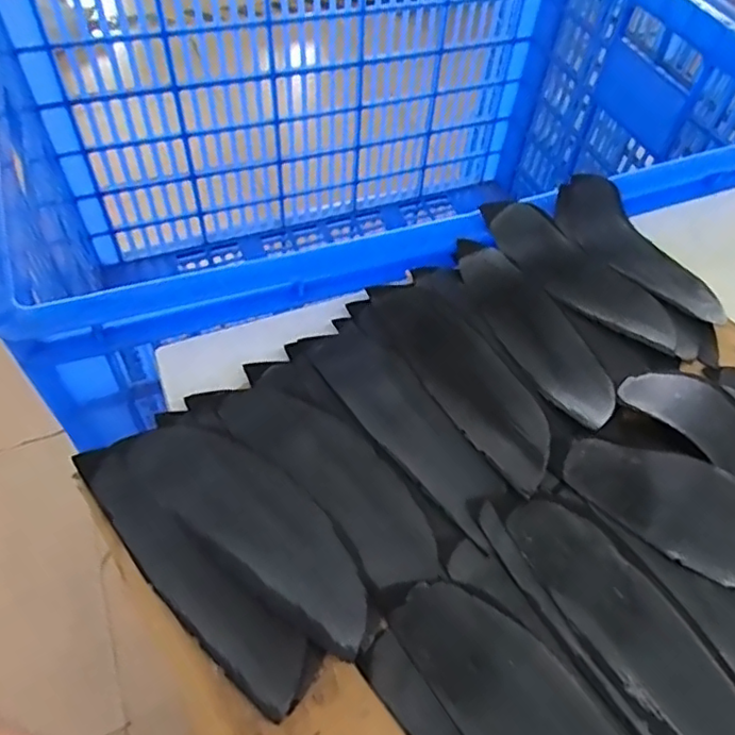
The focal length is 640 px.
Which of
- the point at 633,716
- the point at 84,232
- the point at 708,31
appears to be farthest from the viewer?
the point at 84,232

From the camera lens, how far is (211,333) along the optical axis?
37.8cm

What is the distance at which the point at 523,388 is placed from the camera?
342 mm

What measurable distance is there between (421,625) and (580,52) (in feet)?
2.558

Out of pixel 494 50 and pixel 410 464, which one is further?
pixel 494 50

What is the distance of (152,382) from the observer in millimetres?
416

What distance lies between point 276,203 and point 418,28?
0.306m

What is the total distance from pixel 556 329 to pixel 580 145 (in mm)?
574

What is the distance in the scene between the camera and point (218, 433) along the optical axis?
32.5cm

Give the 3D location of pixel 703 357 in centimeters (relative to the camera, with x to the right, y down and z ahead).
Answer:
(19.5, -0.6, 35.7)

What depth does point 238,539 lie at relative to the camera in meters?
0.298

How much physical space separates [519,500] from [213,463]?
0.488 ft

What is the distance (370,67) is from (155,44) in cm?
25.8

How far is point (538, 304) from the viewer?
0.376m

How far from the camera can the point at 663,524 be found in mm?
297

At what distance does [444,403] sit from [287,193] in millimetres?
639

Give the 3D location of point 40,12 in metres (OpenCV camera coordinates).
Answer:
(-0.313, -0.343, 0.612)

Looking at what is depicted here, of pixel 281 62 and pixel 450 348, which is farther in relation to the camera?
pixel 281 62

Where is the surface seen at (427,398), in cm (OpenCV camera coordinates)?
(3.2, 1.6, 33.9)

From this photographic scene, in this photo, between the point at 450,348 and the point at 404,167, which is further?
the point at 404,167

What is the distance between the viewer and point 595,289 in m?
0.381

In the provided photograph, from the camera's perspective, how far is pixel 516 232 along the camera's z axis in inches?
15.52

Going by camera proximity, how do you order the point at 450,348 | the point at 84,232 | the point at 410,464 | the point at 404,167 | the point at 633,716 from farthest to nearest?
the point at 404,167 > the point at 84,232 > the point at 450,348 > the point at 410,464 > the point at 633,716
